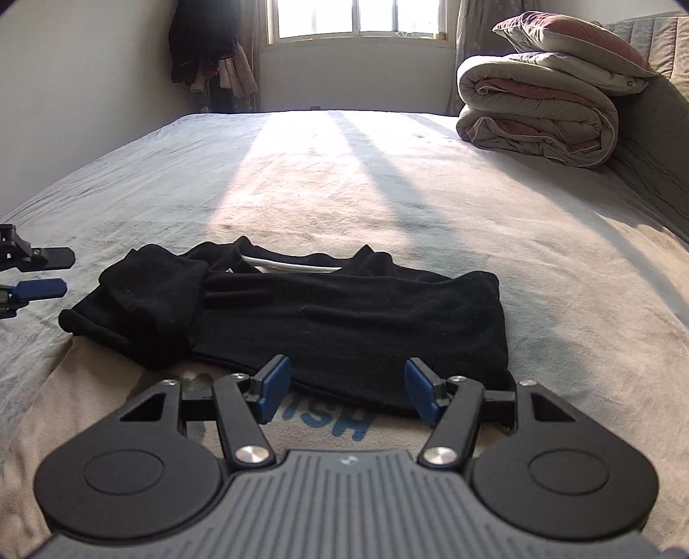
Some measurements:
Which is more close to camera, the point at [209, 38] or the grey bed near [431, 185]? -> the grey bed near [431, 185]
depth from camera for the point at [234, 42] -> 1740 millimeters
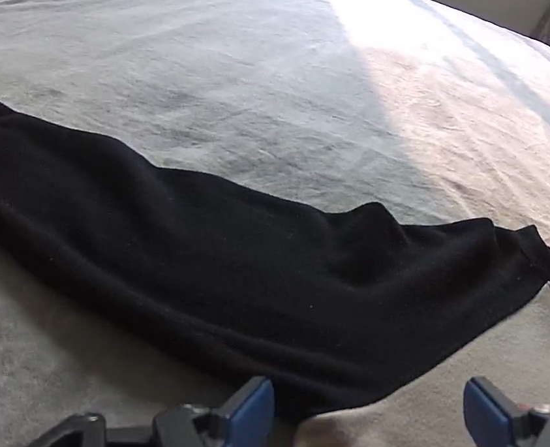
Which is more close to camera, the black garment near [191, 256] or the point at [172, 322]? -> the point at [172, 322]
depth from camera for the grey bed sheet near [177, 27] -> 551 millimeters
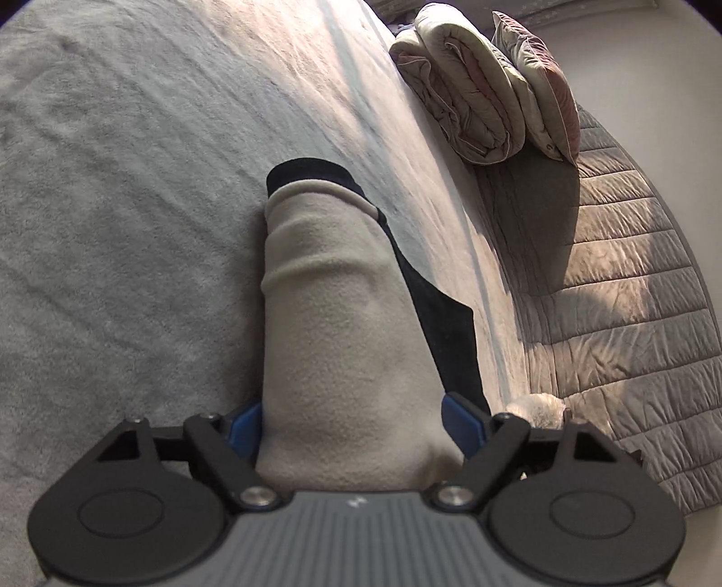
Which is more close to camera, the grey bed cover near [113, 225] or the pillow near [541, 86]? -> the grey bed cover
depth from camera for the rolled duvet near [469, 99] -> 795 millimeters
